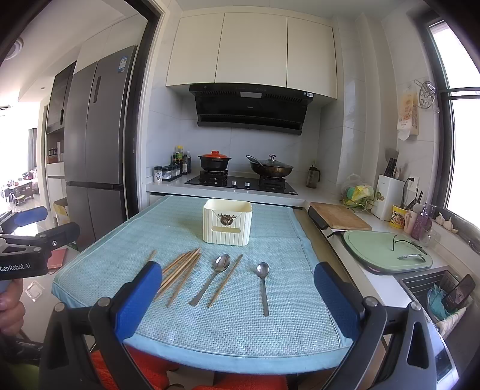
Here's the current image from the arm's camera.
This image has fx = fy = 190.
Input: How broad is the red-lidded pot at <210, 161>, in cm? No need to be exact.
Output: 20 centimeters.
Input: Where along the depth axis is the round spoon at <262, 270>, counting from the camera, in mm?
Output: 474 millimeters.
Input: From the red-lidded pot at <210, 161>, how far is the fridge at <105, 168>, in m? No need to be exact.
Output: 0.78 meters.
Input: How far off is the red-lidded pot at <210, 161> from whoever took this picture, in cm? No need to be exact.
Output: 127 centimeters.
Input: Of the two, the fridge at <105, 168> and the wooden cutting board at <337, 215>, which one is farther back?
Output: The fridge.
